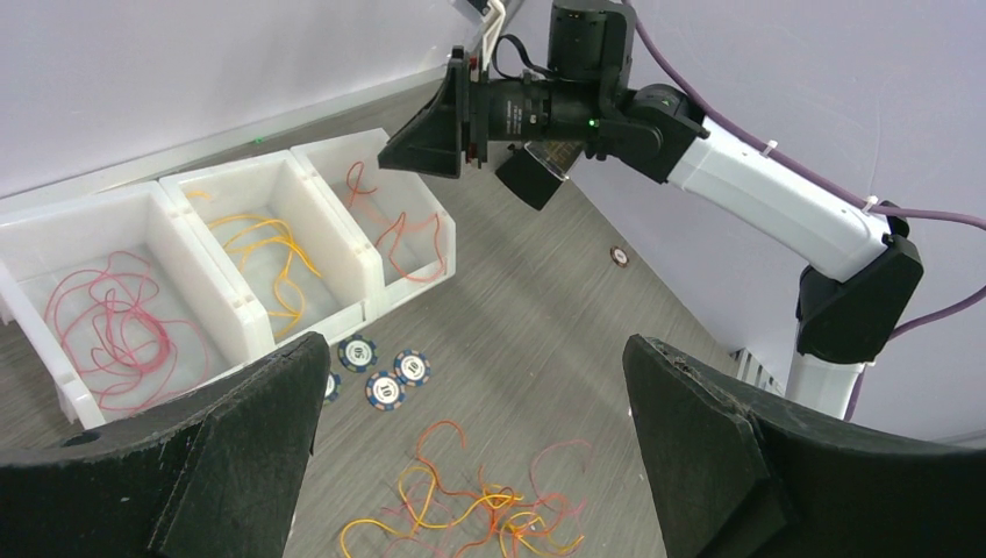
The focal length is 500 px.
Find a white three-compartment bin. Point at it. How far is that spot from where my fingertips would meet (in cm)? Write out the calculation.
Where the fingertips would meet: at (482, 342), depth ≈ 14.9 cm
White three-compartment bin: at (392, 197), depth ≈ 58.8 cm
Forward = object depth − fingertip depth = 58.8 − 14.9 = 43.9 cm
Right of the fingertips ≈ -11.4 cm
Down from the fingertips ≈ -11.6 cm
Straight-line distance = √(forward² + right² + down²) = √(43.9² + (-11.4)² + (-11.6)²) = 46.8 cm
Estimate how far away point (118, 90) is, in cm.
41.9
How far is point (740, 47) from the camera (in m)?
0.702
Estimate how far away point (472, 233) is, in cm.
68.3
